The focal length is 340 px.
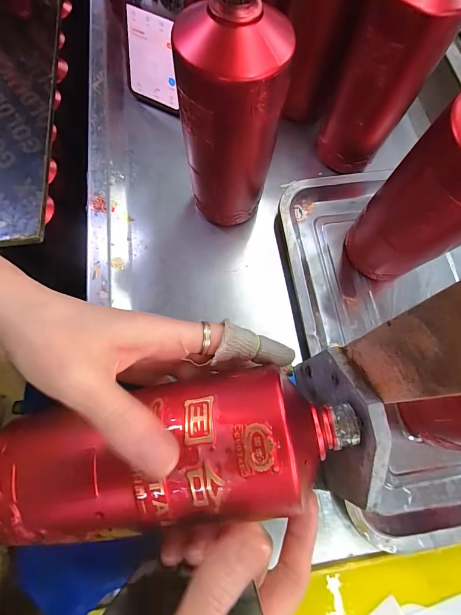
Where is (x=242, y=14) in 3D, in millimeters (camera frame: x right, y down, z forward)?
(7, -174, 189)

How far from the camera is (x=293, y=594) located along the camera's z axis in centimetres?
18.9

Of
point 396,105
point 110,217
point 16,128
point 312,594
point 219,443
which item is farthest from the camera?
point 16,128

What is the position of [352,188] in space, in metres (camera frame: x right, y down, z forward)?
(0.139, -0.137, 0.373)

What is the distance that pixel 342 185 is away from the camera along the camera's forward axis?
371 millimetres

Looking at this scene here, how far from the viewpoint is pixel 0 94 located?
23.10 inches

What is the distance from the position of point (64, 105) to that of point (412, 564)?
0.885m

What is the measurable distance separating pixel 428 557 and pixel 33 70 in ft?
2.914

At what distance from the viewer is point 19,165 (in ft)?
1.766

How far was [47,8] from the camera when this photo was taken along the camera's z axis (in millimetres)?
635

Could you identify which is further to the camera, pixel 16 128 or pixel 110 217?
pixel 16 128

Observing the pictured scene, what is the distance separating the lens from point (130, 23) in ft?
1.160

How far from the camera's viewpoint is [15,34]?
2.122 feet

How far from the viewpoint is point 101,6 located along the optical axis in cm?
49.7

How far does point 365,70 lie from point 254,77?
5.73 inches

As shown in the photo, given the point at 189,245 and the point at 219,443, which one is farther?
the point at 189,245

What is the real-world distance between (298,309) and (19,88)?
2.150 feet

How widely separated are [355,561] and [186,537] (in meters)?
0.161

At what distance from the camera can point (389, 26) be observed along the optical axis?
25.5 cm

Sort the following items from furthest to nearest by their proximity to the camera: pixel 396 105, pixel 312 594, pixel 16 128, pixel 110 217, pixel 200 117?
pixel 16 128 > pixel 110 217 > pixel 396 105 > pixel 312 594 > pixel 200 117

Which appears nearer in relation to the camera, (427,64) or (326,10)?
(427,64)

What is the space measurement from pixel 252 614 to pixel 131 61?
0.507 metres

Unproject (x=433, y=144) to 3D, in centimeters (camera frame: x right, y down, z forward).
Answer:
(14.2, -11.4, 22.7)
